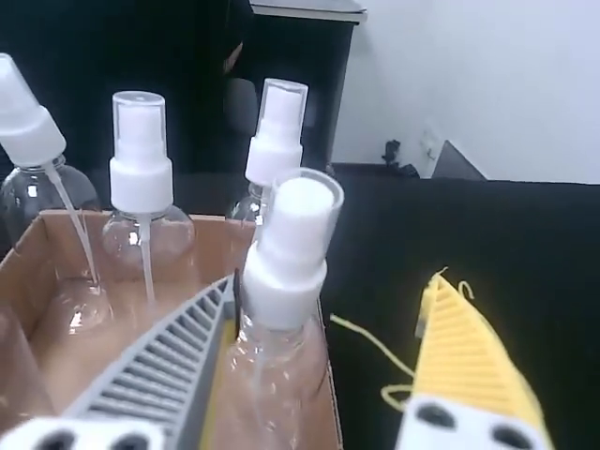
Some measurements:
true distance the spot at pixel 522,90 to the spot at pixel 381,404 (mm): 970
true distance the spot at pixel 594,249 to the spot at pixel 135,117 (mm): 410
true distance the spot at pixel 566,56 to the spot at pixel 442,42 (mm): 456
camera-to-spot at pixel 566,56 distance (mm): 855
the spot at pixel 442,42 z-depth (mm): 1256
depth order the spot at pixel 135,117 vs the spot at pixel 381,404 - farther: spot at pixel 381,404
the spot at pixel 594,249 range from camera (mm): 385
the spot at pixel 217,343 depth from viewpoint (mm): 115
